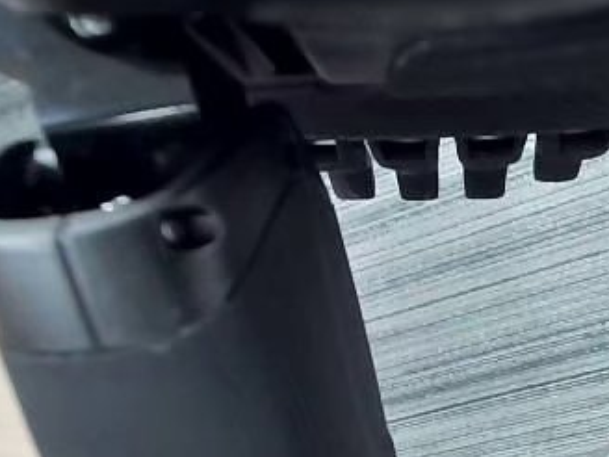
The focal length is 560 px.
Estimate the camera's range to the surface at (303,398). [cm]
6.1

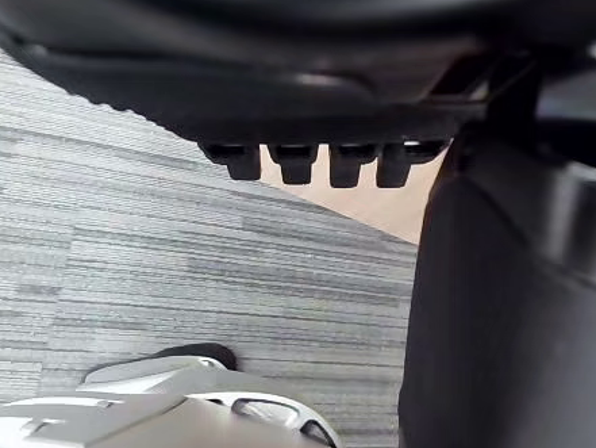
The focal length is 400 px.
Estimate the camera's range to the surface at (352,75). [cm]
5.2

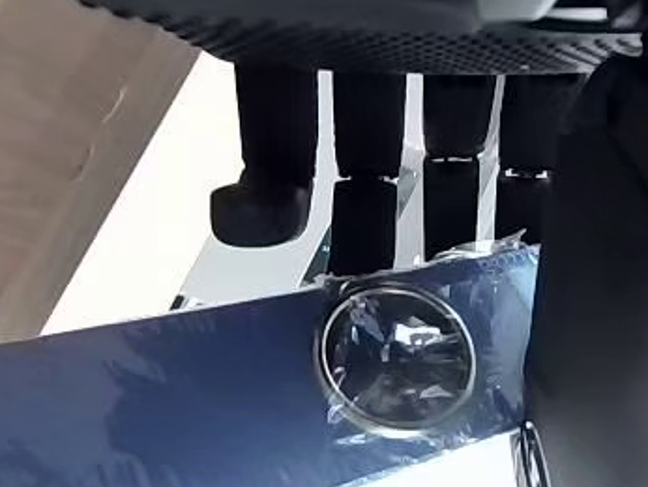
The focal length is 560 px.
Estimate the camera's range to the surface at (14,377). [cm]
9.5

